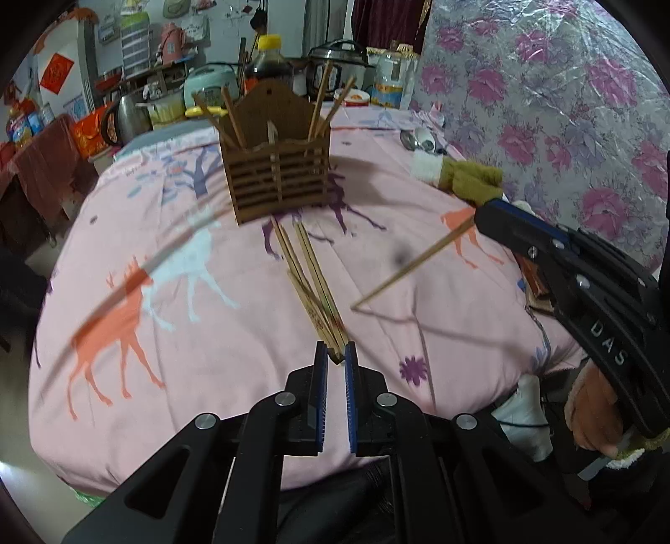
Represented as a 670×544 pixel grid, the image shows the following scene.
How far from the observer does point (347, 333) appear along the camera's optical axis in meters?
0.279

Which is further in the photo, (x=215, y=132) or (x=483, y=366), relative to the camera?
(x=215, y=132)

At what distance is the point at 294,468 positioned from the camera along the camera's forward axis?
0.626ft

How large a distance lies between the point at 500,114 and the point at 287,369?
0.707m

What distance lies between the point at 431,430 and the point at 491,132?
716mm

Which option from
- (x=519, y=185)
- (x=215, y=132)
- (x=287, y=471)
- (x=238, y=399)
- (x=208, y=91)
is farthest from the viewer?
(x=208, y=91)

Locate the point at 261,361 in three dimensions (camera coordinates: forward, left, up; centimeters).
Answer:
(25.1, 7.8, -7.9)

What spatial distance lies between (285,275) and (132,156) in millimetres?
608

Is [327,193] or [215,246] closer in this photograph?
[215,246]

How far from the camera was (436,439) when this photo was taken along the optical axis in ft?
0.211

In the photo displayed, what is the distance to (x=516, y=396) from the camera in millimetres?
257

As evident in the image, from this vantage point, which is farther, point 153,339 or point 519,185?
point 519,185

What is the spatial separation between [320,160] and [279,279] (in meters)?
0.180

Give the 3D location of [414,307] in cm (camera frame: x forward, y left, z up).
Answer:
(30.2, -9.5, -2.7)

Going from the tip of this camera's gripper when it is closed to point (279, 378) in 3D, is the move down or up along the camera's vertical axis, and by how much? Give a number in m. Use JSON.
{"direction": "down", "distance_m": 0.059}

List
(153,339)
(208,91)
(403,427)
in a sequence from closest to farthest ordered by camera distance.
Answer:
(403,427) < (153,339) < (208,91)

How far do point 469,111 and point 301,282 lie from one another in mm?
666

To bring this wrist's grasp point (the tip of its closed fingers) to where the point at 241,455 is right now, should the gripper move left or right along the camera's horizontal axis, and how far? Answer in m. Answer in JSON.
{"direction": "left", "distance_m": 0.025}

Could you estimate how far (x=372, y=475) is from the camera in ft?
0.666

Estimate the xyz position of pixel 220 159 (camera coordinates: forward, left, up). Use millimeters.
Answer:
(470, 252, 273)

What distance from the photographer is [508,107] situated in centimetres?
39.9

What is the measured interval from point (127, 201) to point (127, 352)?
1.147ft

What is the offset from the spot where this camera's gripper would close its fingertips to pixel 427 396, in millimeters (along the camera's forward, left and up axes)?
(105, -94, -80)

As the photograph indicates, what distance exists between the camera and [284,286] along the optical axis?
1.007 ft

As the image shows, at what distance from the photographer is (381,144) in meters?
0.553

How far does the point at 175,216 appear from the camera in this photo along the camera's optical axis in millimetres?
358

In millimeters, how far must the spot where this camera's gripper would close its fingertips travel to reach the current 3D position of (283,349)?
147
